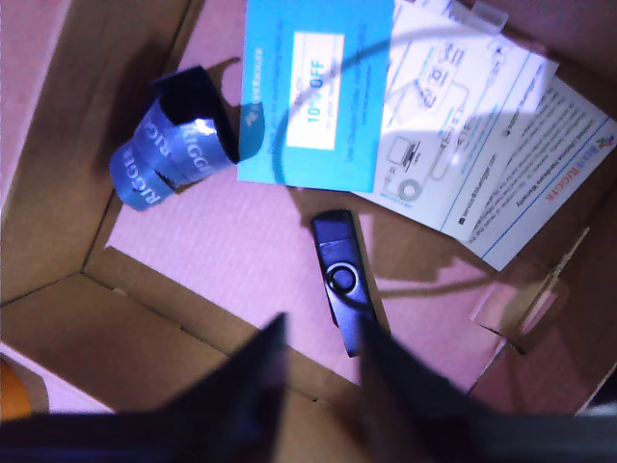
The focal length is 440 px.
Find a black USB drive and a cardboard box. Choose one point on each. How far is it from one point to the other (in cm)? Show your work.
Black USB drive: pixel (335, 235), depth ~ 18.8 cm
Cardboard box: pixel (131, 349), depth ~ 19.0 cm
Offset in the image plane ~ 10.1 cm
Depth offset = 19.0 - 18.8 = 0.2 cm
Distance = sqrt(offset in the image plane**2 + depth offset**2) = sqrt(10.1**2 + 0.2**2) = 10.1 cm
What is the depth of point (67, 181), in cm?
17.4
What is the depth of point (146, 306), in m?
0.221
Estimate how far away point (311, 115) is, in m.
0.189
